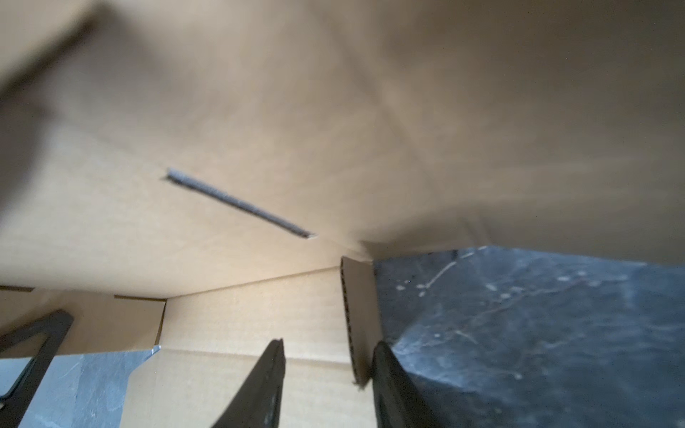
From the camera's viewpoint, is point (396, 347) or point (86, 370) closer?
point (396, 347)

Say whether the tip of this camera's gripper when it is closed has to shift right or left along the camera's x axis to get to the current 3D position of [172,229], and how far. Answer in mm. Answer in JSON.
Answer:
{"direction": "left", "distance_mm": 59}

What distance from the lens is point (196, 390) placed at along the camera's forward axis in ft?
0.676

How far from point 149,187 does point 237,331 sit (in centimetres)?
15.8

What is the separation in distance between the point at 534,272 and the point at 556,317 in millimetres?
16

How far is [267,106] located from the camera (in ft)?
0.139

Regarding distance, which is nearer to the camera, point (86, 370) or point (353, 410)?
point (353, 410)

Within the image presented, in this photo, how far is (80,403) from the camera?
43.9cm

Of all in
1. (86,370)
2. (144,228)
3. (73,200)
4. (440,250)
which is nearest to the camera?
(73,200)

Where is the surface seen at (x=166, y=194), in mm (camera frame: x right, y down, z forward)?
(-46, -5, 68)

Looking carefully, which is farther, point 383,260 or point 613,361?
point 383,260

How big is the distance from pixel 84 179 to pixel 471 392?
0.150m

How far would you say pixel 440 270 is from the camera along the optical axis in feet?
0.382

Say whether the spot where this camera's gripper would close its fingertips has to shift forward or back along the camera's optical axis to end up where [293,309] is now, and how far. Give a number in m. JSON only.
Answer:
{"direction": "forward", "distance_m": 0.066}

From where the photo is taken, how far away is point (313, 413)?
13.4 cm

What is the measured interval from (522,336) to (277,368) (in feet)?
0.311

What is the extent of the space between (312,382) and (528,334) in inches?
4.33

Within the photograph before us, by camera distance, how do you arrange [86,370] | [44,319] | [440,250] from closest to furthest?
[440,250] < [44,319] < [86,370]

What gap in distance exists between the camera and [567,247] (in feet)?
0.288

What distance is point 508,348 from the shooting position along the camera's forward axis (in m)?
0.096

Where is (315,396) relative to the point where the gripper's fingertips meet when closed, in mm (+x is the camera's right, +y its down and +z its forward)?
(-6, 46, 42)

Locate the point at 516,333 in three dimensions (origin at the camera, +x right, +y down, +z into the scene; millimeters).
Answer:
(75, 45, 96)

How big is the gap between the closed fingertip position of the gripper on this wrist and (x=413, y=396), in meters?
0.039

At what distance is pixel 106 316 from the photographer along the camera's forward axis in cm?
24.2

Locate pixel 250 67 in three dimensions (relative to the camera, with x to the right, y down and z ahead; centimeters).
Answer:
(-1.2, -2.1, 3.6)

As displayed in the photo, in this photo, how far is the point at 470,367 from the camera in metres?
0.102
